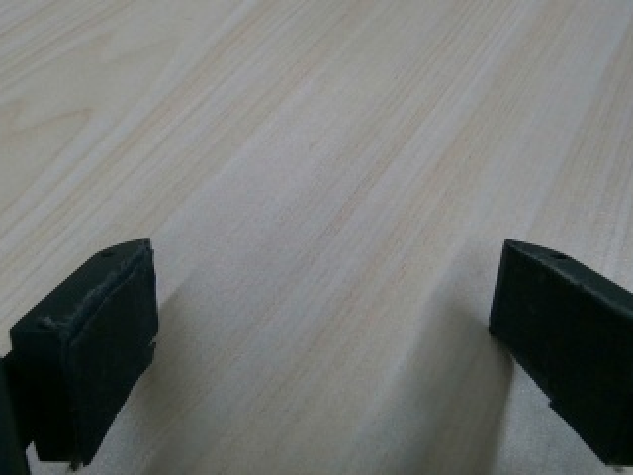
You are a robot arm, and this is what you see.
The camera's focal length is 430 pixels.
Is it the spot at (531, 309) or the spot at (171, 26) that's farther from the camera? spot at (171, 26)
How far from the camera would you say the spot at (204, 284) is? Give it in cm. 10.8
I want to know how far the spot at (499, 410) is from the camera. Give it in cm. 9.9
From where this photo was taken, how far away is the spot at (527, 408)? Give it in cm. 10.0
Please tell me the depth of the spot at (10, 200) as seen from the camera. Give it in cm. 11.5
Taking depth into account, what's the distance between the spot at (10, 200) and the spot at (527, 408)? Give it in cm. 14.3
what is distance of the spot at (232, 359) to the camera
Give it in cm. 10.0
